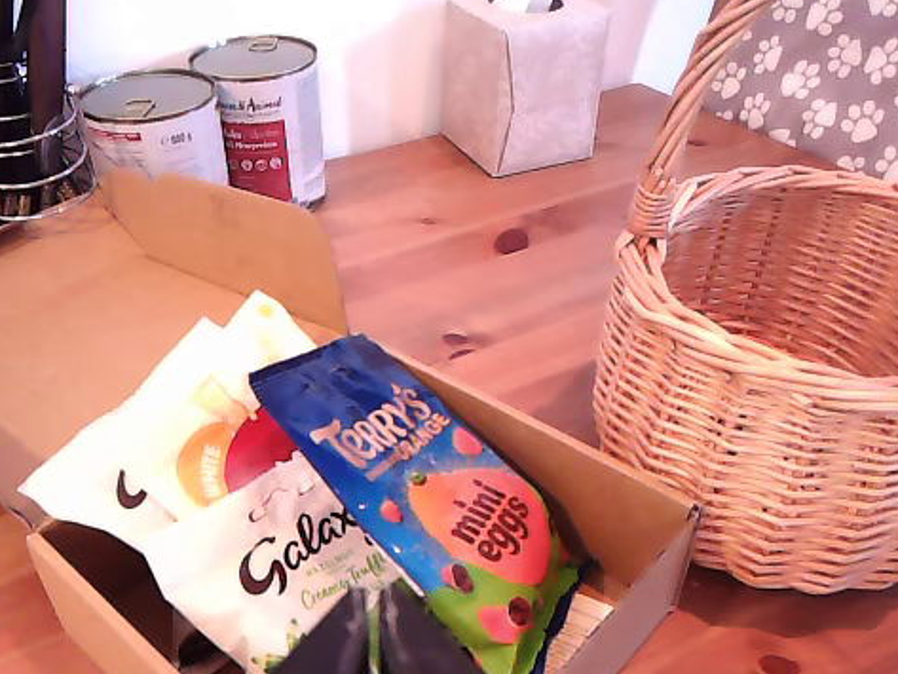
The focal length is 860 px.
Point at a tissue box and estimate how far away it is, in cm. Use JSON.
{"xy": [524, 80], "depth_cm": 70.7}
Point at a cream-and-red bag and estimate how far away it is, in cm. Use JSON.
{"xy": [205, 437], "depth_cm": 37.5}
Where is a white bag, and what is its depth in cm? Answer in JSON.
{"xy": [274, 578], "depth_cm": 34.3}
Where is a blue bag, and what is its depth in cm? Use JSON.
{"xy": [433, 500], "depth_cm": 35.7}
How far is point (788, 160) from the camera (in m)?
0.772
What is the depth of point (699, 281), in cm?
49.0
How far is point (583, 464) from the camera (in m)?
0.377
